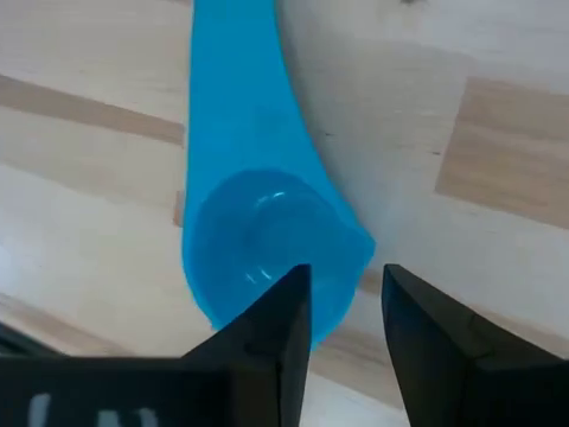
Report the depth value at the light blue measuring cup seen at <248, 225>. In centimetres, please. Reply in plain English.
Along the camera's viewing axis, the light blue measuring cup seen at <248, 225> is 14.1 centimetres out.
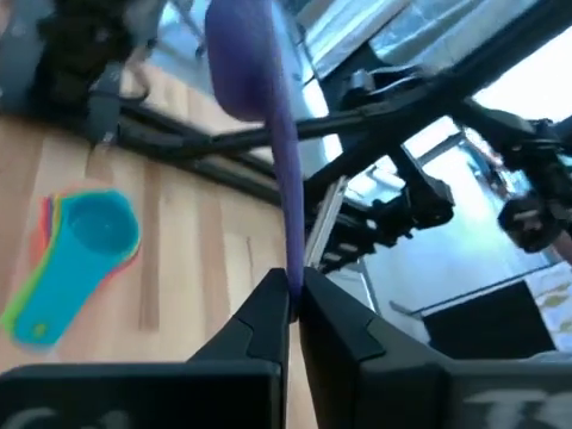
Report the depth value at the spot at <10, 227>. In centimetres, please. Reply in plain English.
Along the camera's viewing axis, the spot at <10, 227> is 31.9 centimetres out.
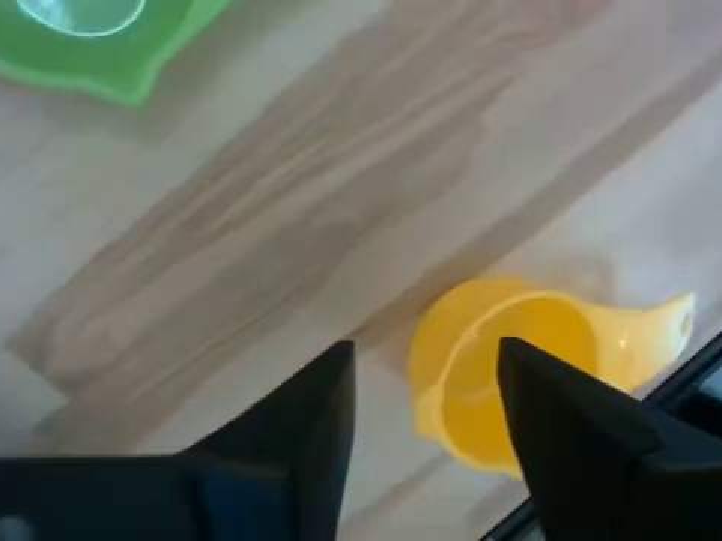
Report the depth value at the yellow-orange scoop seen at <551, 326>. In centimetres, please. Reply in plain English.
Along the camera's viewing axis, the yellow-orange scoop seen at <551, 326> is 18.4 centimetres out.
